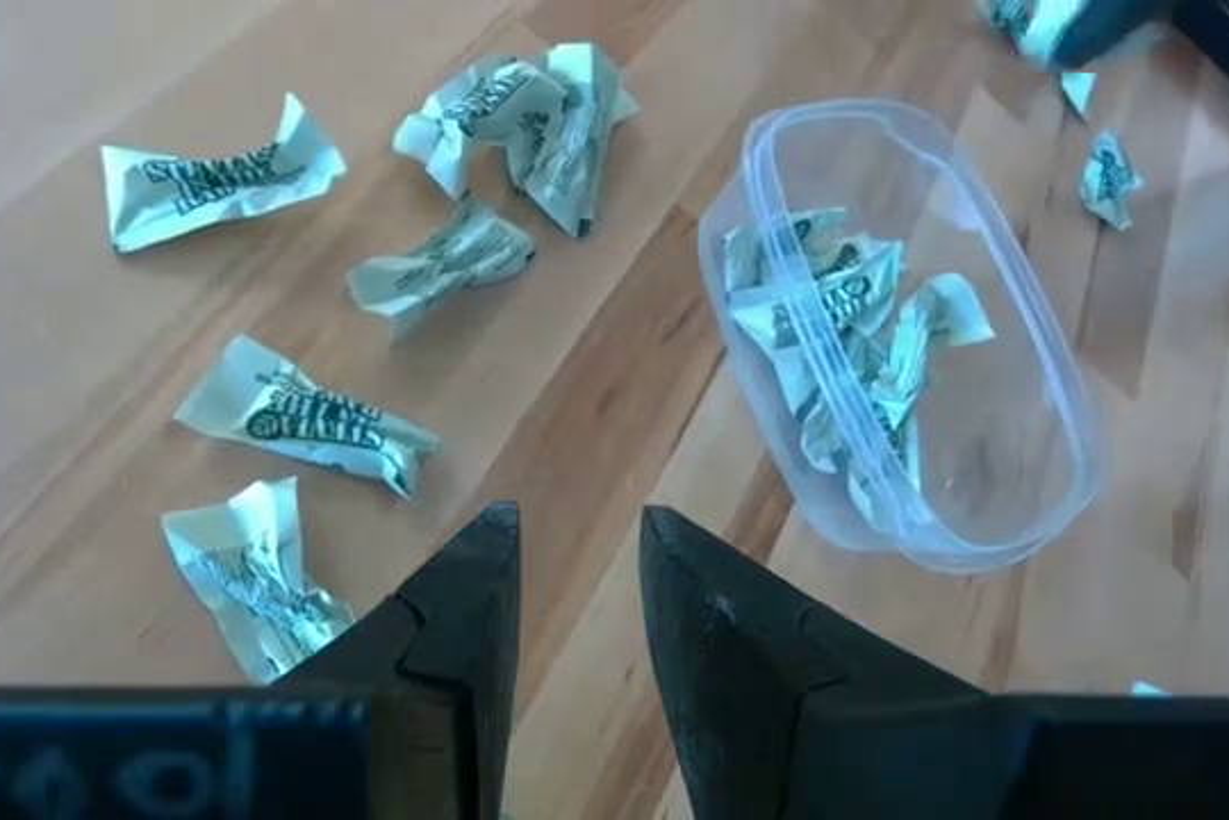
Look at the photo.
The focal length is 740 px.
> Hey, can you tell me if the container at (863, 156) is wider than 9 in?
Nope
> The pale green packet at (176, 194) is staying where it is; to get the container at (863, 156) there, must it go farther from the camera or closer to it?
Closer
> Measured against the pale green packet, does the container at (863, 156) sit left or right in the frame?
Right
